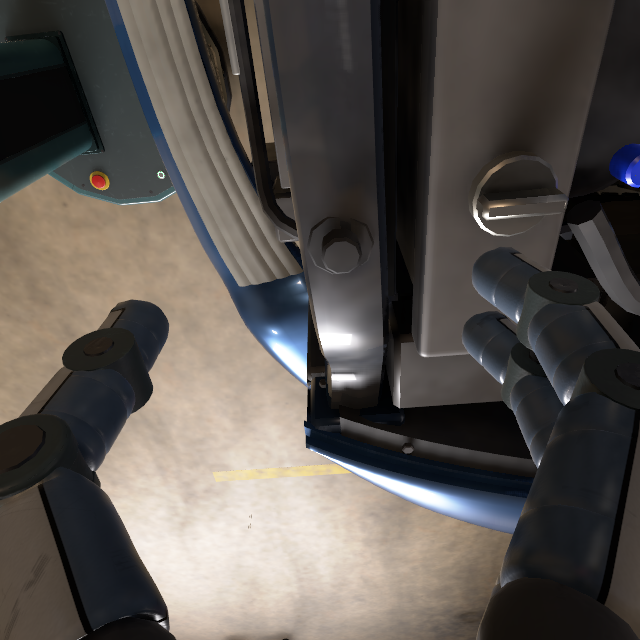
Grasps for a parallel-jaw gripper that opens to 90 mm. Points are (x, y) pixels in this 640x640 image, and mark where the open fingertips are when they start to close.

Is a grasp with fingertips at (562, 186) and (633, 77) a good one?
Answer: No

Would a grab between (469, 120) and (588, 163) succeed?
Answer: No

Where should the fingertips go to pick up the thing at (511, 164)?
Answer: [[463, 233], [555, 142]]

